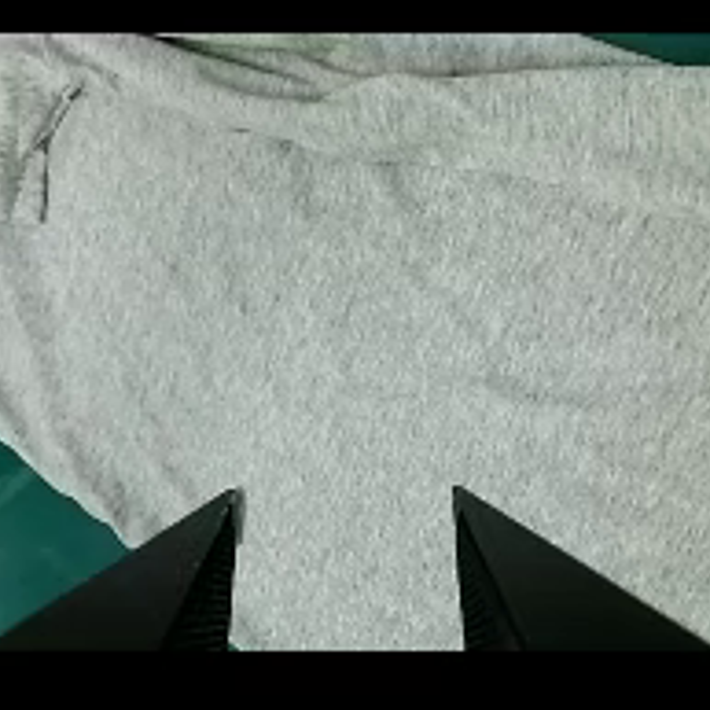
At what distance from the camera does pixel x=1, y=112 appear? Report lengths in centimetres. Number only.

47.5

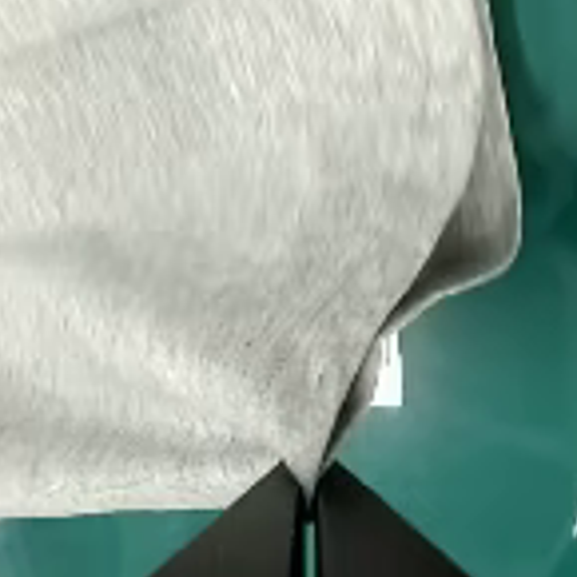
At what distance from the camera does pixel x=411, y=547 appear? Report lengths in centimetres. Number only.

12.3

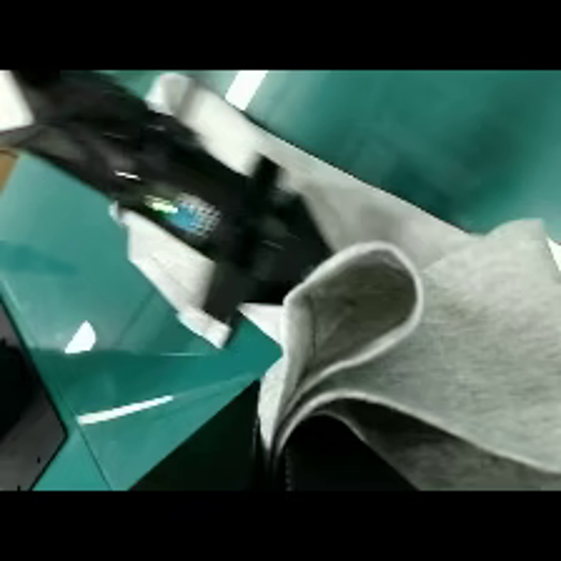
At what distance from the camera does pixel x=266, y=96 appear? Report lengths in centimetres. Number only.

49.7

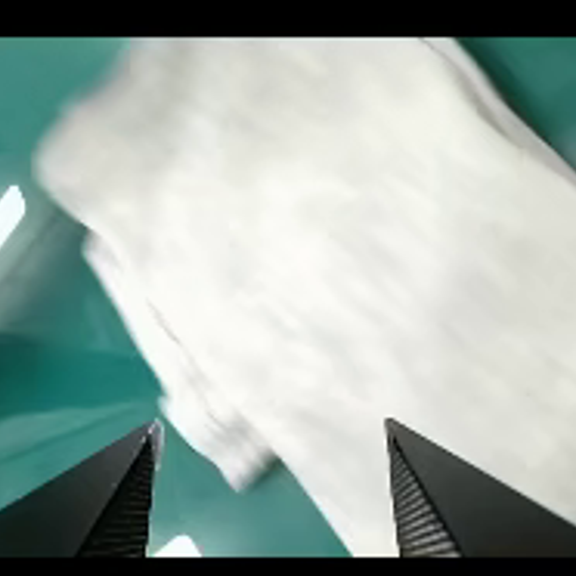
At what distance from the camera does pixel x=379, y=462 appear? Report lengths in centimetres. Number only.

27.0

